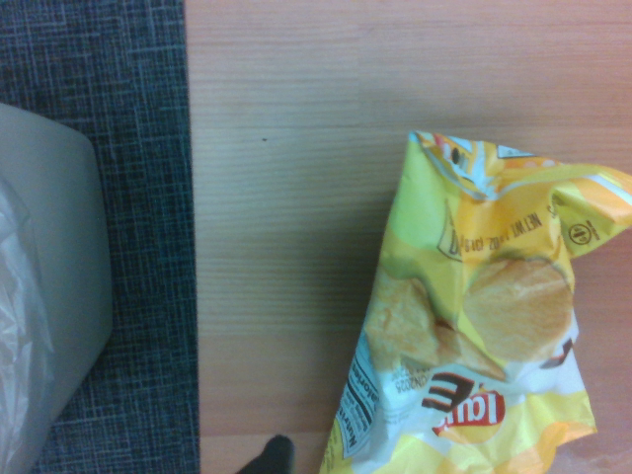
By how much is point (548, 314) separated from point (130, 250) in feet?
1.79

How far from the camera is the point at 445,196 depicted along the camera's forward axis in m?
0.19

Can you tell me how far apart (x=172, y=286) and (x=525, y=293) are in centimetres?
52.9

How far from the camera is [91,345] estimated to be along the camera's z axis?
55.4 centimetres

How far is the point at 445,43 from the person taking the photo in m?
0.24

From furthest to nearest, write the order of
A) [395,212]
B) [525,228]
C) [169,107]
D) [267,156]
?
[169,107]
[267,156]
[525,228]
[395,212]

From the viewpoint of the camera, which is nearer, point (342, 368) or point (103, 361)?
point (342, 368)

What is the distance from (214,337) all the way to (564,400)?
140 mm

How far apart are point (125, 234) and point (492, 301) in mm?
538

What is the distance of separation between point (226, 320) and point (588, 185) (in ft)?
0.47

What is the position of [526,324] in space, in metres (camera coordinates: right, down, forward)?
(0.066, 0.030, 0.190)

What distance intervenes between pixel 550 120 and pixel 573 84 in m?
0.02

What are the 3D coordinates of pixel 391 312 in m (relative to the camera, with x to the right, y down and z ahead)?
(0.023, 0.026, 0.189)

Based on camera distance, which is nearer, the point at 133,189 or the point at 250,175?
the point at 250,175

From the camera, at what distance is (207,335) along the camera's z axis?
24.6 centimetres

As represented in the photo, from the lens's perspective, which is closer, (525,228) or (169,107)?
(525,228)

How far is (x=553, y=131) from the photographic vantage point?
0.812 feet

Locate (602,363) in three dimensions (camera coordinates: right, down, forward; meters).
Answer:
(0.122, 0.057, 0.258)

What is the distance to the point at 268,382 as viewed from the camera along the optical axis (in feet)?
0.81

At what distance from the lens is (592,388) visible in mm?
259

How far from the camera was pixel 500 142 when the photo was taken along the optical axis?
24.6 cm

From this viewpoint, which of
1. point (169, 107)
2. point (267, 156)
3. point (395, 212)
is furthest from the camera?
point (169, 107)

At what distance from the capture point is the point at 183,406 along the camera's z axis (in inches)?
26.71
